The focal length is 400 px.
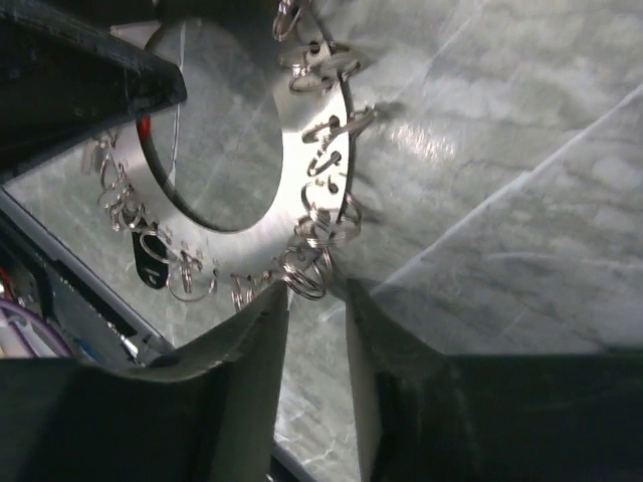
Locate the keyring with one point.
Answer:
(306,151)

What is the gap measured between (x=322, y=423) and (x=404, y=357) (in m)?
0.14

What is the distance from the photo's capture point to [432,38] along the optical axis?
0.10 metres

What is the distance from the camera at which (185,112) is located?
0.17 m

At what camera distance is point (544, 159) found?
0.10 m

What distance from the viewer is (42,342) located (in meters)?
0.41

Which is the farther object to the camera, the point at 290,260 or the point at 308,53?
the point at 290,260

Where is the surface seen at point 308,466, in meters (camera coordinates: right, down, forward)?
(-0.011, 0.126, 0.218)

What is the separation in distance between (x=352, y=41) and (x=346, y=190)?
47 millimetres

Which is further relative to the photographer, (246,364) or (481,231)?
(481,231)

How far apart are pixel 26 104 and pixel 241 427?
0.320 ft

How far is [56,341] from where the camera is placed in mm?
360

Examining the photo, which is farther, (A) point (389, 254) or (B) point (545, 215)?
(A) point (389, 254)

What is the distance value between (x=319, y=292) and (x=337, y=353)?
30mm

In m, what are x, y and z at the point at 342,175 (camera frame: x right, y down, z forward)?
(0.004, -0.022, 0.136)

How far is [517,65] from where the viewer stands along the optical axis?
0.318 feet

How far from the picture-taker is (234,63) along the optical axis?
145mm

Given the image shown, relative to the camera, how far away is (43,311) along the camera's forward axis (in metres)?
0.35
